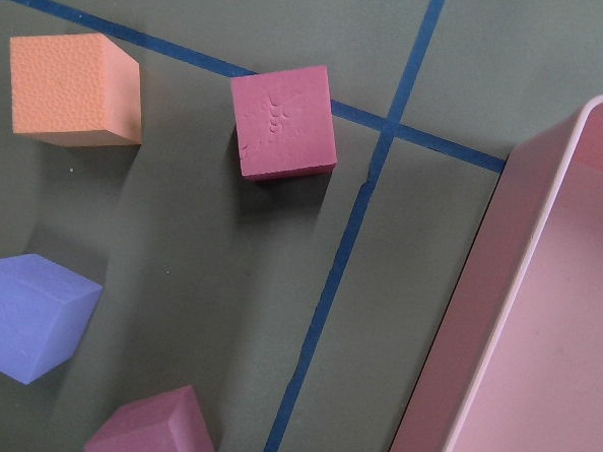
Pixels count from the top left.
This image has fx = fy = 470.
Input: What distance separates the spot at (172, 210) from the camera?
Output: roughly 35.1 centimeters
Input: Looking at this photo, what's the depth of the spot at (347, 214)?
Output: roughly 34.7 centimeters
Input: Need depth of the spot at (595, 393) from the camera.
Output: roughly 34.4 centimeters
Input: Distance of the spot at (492, 68) from the lens?
Output: roughly 34.0 centimeters
Input: How much distance lies between the spot at (65, 212) and the spot at (347, 214), point to point?
Output: roughly 21.3 centimeters
Input: Please give distance of the spot at (141, 275) from the spot at (595, 393).
Output: roughly 34.6 centimeters
Input: From where this photo was taken, how far away is the spot at (518, 393)?
Output: roughly 34.6 centimeters
